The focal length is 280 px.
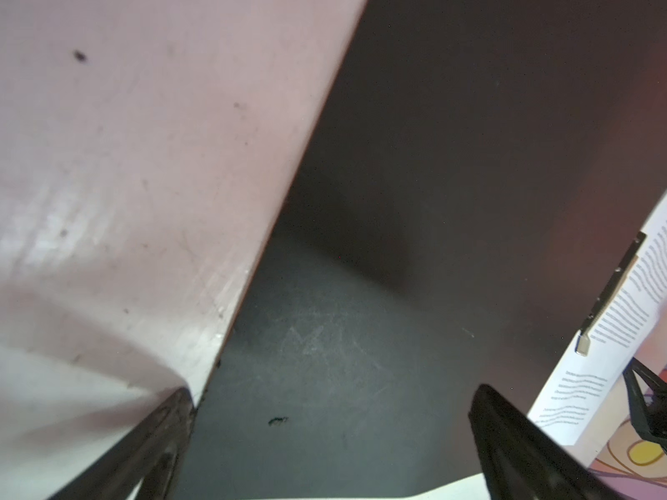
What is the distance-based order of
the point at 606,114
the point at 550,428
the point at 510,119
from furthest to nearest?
the point at 550,428, the point at 606,114, the point at 510,119

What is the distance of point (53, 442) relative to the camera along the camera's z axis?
0.252 ft

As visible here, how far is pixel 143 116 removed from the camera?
0.06m

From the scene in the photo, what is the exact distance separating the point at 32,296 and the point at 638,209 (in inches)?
11.91

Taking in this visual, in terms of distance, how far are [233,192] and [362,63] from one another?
47 mm

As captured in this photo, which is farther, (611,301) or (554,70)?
(611,301)

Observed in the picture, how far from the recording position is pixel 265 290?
0.289 ft

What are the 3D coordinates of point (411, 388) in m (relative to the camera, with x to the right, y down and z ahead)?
(0.040, 0.067, 0.147)

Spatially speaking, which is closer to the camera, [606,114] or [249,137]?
[249,137]

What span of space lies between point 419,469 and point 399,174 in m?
0.19

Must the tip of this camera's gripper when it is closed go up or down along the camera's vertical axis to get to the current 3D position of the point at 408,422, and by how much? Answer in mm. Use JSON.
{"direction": "down", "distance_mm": 41}

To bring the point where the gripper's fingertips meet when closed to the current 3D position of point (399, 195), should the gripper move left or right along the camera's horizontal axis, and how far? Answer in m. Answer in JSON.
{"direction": "right", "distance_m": 0.025}

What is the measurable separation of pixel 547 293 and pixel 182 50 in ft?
0.69

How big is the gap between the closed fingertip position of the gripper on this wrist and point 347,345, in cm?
2.5

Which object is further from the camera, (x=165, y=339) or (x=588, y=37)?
(x=588, y=37)

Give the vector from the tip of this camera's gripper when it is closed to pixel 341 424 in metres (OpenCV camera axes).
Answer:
(0.005, 0.026, 0.037)

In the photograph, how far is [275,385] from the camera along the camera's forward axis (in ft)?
0.34

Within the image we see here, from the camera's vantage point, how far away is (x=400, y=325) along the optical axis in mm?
123

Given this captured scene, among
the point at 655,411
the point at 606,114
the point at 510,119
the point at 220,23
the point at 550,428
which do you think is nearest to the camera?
the point at 220,23

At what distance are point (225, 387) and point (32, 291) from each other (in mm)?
57

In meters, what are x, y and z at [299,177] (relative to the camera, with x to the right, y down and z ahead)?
(-0.010, -0.019, 0.080)

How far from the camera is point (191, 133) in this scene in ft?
0.21

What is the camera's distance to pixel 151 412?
8.2cm

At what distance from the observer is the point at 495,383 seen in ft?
0.63

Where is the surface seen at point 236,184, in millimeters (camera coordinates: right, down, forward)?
(-25, -16, 73)

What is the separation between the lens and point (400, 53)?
0.08m

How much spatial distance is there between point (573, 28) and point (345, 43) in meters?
0.09
